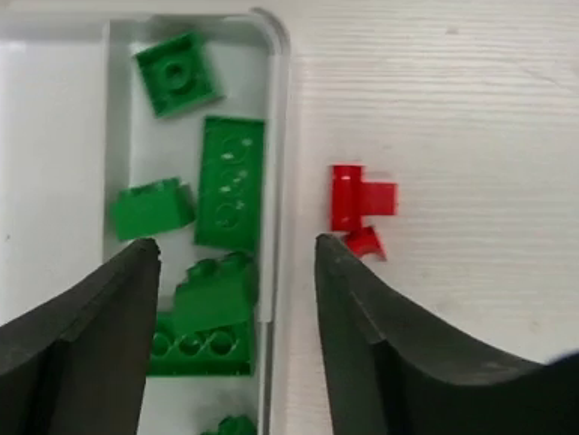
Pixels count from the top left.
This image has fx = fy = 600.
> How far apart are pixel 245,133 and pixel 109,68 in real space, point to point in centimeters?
Around 7.0 cm.
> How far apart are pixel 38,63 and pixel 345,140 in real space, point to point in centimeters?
Around 16.5 cm.
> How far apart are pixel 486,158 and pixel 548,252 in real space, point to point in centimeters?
Around 5.4 cm.
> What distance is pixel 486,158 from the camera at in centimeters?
Around 29.2 cm.
